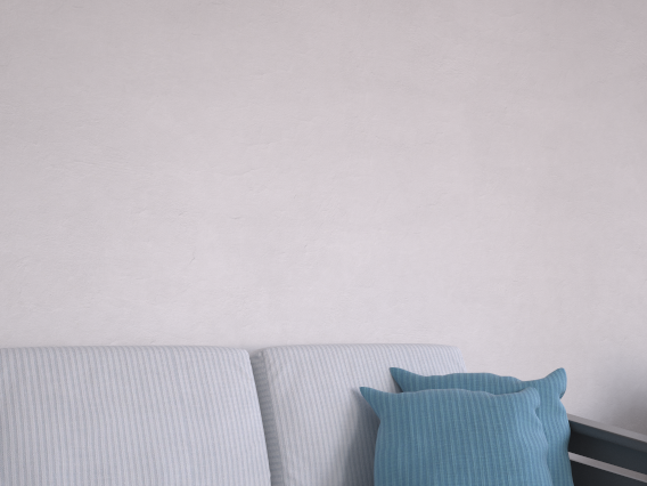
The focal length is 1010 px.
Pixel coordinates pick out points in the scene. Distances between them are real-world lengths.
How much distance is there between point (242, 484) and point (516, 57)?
162 centimetres

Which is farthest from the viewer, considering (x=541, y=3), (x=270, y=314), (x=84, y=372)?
(x=541, y=3)

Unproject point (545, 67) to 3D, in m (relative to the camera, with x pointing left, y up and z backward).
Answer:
(-0.69, 0.55, -3.18)

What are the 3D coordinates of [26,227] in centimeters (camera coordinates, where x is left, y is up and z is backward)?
(65, 3, -219)

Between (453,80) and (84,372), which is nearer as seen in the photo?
(84,372)

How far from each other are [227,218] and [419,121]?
693 millimetres

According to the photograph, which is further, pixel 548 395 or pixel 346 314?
pixel 346 314

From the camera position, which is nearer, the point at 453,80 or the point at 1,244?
the point at 1,244

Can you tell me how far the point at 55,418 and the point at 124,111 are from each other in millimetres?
744

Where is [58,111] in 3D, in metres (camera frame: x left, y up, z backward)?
(0.59, 0.29, -2.23)

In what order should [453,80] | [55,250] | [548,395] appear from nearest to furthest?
[55,250] < [548,395] < [453,80]

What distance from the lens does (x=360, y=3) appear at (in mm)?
2735

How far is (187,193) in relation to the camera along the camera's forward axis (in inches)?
95.4

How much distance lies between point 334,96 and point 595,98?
1.07m

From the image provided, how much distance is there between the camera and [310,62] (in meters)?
2.64

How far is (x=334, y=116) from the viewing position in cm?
269

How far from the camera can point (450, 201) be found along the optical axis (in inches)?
116

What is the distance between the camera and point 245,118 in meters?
2.52

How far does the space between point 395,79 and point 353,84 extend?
0.50 feet

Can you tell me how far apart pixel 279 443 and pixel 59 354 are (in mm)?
546

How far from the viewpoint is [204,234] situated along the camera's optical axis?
2.46 metres

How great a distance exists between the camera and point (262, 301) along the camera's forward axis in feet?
8.40

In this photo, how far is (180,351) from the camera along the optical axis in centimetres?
221
